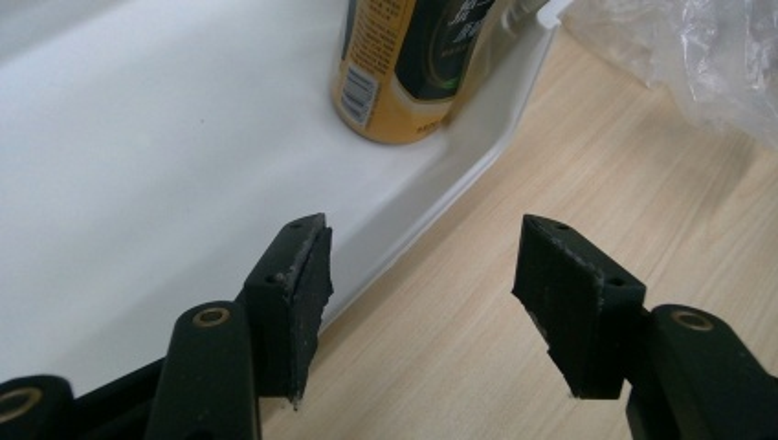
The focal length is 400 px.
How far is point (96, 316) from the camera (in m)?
0.155
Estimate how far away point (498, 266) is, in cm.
18.9
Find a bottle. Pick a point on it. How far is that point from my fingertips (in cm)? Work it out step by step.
Where the fingertips would meet: at (423, 246), depth ≈ 11.4 cm
Bottle: at (410, 70), depth ≈ 15.2 cm
Forward = object depth − fingertip depth = 15.2 − 11.4 = 3.8 cm
Right of the fingertips ≈ -0.2 cm
Down from the fingertips ≈ -6.5 cm
Straight-line distance = √(forward² + right² + down²) = √(3.8² + (-0.2)² + (-6.5)²) = 7.5 cm
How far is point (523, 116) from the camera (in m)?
0.216
